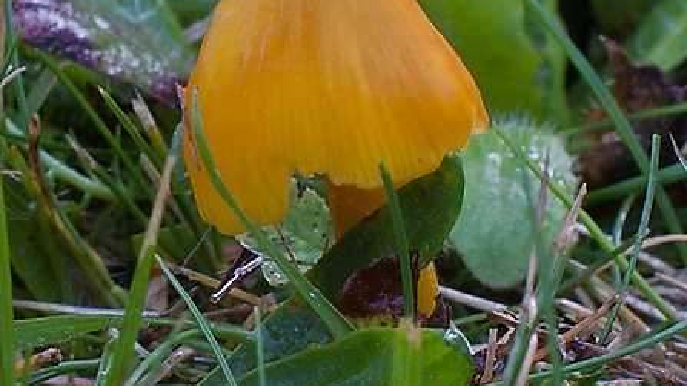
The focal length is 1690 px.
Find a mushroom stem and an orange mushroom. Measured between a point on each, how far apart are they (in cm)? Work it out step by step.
Mushroom stem: at (363, 208), depth ~ 16.6 cm
Orange mushroom: at (323, 74), depth ~ 15.1 cm
Offset in the image plane ~ 1.4 cm
Depth offset = 16.6 - 15.1 = 1.5 cm
Distance = sqrt(offset in the image plane**2 + depth offset**2) = sqrt(1.4**2 + 1.5**2) = 2.1 cm
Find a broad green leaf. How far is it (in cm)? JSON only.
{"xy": [341, 263], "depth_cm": 16.6}
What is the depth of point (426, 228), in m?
0.164
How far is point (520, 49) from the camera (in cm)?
22.2
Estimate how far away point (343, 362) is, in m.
0.154
